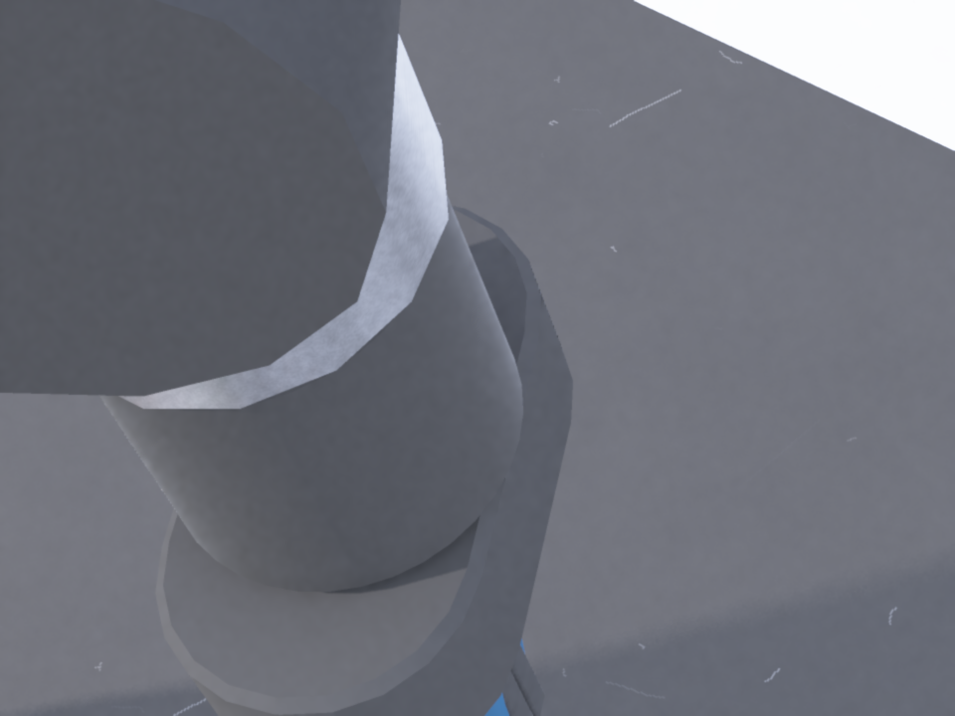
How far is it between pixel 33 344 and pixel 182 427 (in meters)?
0.053

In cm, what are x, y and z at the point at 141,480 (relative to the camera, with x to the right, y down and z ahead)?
(-10.7, 3.9, 84.7)

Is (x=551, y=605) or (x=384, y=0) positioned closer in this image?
(x=384, y=0)

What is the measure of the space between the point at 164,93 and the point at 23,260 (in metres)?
0.039

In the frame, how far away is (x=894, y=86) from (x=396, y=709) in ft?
5.337

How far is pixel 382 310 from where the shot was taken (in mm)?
380

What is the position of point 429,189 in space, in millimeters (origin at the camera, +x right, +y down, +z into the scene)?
(-7, -24, 382)

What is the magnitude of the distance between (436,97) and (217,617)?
1.687 feet

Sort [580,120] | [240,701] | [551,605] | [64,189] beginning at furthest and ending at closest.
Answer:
[580,120], [551,605], [240,701], [64,189]

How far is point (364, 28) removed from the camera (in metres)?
0.314

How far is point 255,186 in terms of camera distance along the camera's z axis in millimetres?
312

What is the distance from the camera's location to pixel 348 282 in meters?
0.328

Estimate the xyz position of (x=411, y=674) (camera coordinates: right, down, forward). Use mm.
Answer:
(-11, 51, 425)

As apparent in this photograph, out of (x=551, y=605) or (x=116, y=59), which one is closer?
(x=116, y=59)

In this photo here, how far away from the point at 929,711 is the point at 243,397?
46.9 cm

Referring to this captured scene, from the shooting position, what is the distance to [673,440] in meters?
0.856

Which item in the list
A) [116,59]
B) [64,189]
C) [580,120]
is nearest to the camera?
[116,59]

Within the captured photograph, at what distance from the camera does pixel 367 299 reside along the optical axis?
0.376m

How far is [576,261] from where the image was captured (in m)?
0.895

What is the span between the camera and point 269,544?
1.377 feet

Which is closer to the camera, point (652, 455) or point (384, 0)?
point (384, 0)

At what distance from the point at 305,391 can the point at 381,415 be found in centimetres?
1.7

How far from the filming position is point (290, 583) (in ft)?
1.413
